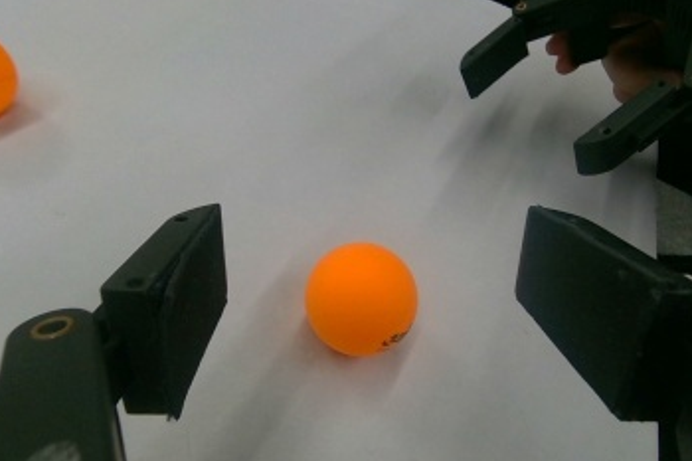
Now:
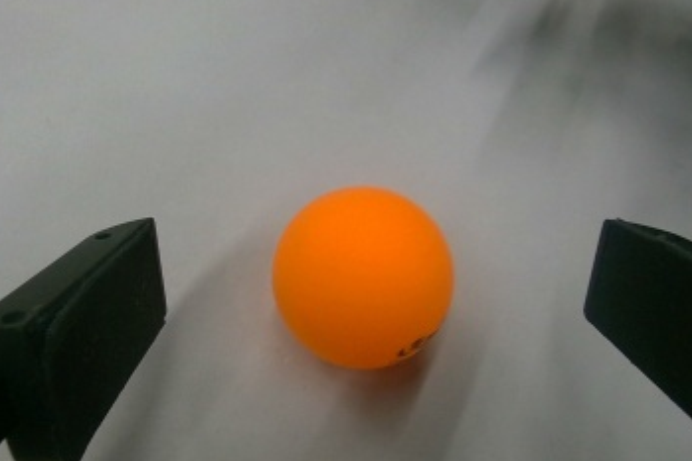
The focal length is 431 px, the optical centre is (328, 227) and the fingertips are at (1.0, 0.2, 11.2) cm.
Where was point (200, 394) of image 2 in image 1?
[255, 375]
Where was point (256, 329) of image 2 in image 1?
[289, 334]
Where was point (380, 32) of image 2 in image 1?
[370, 125]
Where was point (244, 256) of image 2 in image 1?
[281, 286]
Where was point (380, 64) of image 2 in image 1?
[370, 149]
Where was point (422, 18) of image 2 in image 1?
[399, 116]
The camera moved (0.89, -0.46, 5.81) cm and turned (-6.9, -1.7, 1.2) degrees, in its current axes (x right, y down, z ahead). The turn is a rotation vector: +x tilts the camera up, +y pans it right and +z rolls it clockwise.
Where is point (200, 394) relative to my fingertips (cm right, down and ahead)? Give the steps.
Same point in image 1: (255, 375)
Lens distortion: small
With the camera's turn undone = (255, 375) rotated by (6.9, 1.7, -1.2) degrees = (273, 320)
Shift in y = 320 - 394 = -74 px
Pixels from centre = 320 - 227 = 93 px
Depth = (focal length * move down - pixels from centre * move ahead) / shift = (431 * (-0.46) - 93 * 5.81) / (-74) = (-198.26 - 540.33) / (-74) = -738.59 / (-74) = 10.0 cm
Right of the camera = (x - centre x) * depth / focal length = (200 - 328) * 10.0 / 431 = -3.0 cm
Down from the camera = (y - centre y) * depth / focal length = (394 - 227) * 10.0 / 431 = 3.9 cm
From the fingertips = (right, down, depth) - fingertips = (-3.0, 3.9, 10.0) - (1.0, 0.2, 11.2) = (-4.0, 3.7, -1.2) cm
Between the fingers? no
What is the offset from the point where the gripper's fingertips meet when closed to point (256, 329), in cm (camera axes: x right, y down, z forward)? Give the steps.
Same point in image 1: (289, 334)
Lens distortion: small
With the camera's turn undone = (289, 334) rotated by (6.9, 1.7, -1.2) degrees = (304, 281)
Shift in x = 304 - 256 = 48 px
Pixels from centre = 304 - 328 = -24 px
Depth = (focal length * move right - pixels from centre * move ahead) / shift = (431 * 0.89 - (-24) * 5.81) / 48 = (383.59 - (-139.44)) / 48 = 523.03 / 48 = 10.9 cm
Right of the camera = (x - centre x) * depth / focal length = (256 - 328) * 10.9 / 431 = -1.8 cm
Down from the camera = (y - centre y) * depth / focal length = (329 - 227) * 10.9 / 431 = 2.6 cm
From the fingertips = (right, down, depth) - fingertips = (-1.8, 2.6, 10.9) - (1.0, 0.2, 11.2) = (-2.8, 2.4, -0.3) cm
Between the fingers? no
